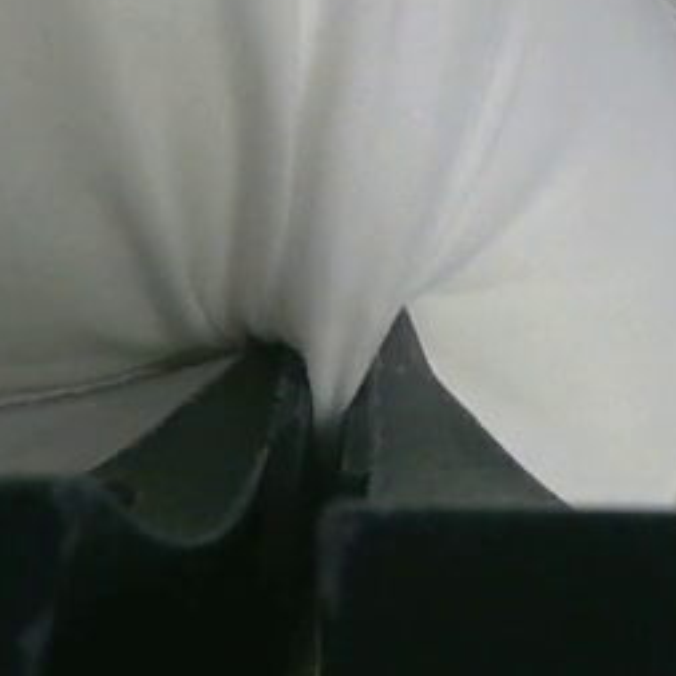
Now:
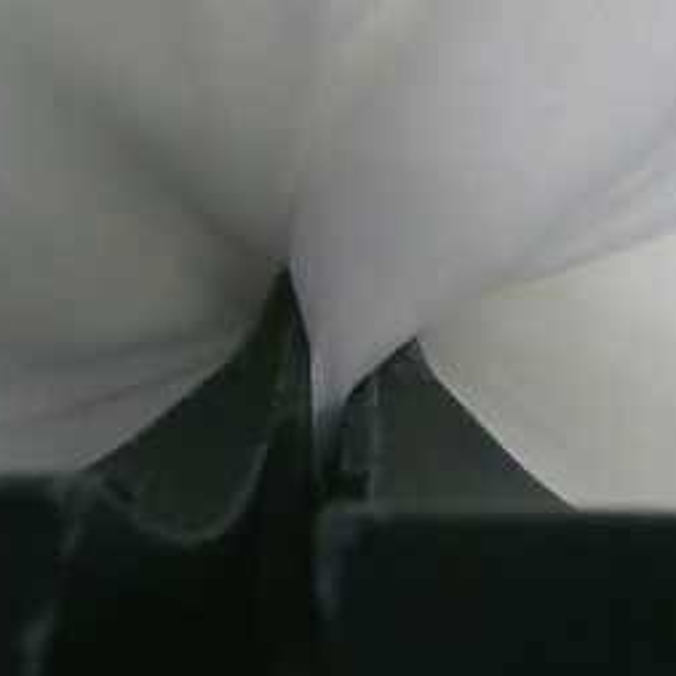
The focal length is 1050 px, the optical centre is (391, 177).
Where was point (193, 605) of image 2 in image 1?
on the gripper
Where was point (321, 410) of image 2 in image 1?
on the gripper
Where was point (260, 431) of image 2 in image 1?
on the gripper
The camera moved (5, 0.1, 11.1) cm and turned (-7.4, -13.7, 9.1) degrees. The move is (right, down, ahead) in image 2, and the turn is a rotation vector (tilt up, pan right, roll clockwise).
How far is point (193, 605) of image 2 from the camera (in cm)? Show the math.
Same point in image 1: it moves with the camera, so can't triangulate
Estimated depth ≈ 4.8 cm
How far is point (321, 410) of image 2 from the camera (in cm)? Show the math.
Same point in image 1: it moves with the camera, so can't triangulate
Estimated depth ≈ 9.8 cm
